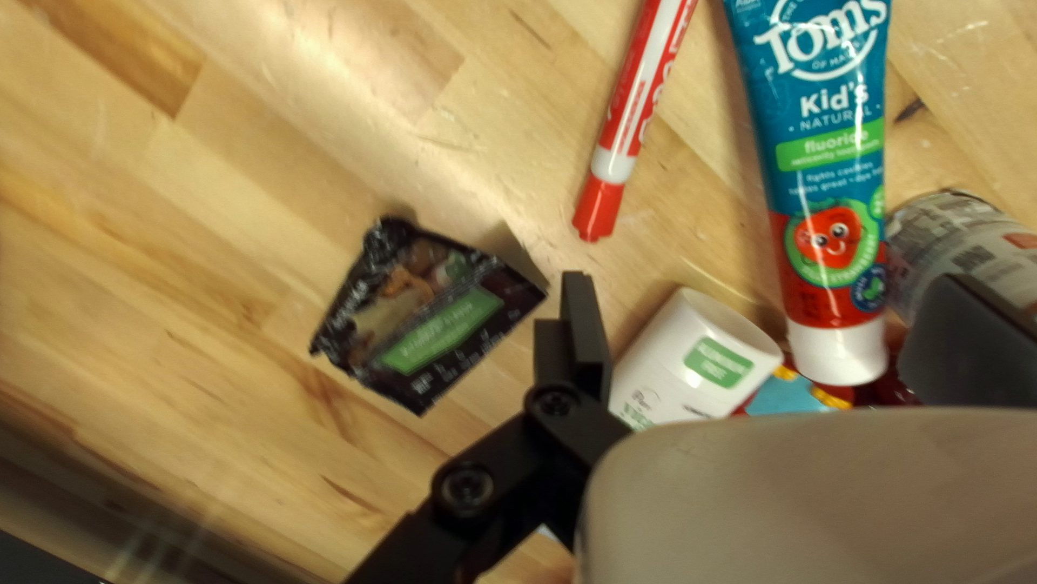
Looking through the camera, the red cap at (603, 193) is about 23 centimeters away.
